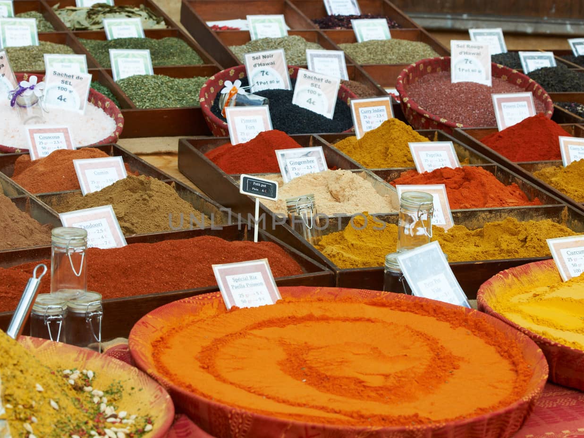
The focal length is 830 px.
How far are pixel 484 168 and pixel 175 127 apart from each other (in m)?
1.35

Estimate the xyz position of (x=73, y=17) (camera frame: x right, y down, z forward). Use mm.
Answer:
(-1217, -1124, 4598)

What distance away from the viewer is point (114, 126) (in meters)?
3.27

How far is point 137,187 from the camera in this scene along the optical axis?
2.48 meters

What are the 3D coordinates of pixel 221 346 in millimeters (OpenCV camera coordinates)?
(-126, 228, 1476)

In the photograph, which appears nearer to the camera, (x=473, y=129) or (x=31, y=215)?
(x=31, y=215)

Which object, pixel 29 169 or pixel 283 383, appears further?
pixel 29 169

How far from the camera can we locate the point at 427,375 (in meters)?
1.39

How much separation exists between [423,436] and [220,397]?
0.31 meters

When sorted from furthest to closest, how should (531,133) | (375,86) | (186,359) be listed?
(375,86)
(531,133)
(186,359)

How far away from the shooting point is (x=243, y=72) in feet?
12.5

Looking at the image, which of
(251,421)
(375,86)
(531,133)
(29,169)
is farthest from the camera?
(375,86)

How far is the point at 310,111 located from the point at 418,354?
2.23 metres

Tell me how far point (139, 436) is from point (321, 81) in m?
2.68

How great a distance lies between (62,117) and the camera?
3287 millimetres

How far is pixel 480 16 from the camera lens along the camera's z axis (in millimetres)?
6173

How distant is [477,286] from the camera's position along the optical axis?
85.2 inches

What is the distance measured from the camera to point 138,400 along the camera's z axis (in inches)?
49.8

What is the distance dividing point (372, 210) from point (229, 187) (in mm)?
483

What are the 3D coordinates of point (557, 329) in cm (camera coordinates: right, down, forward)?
(53, 22, 168)

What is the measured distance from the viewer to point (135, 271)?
1961 mm

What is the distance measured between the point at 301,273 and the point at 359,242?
29cm

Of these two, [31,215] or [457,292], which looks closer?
[457,292]
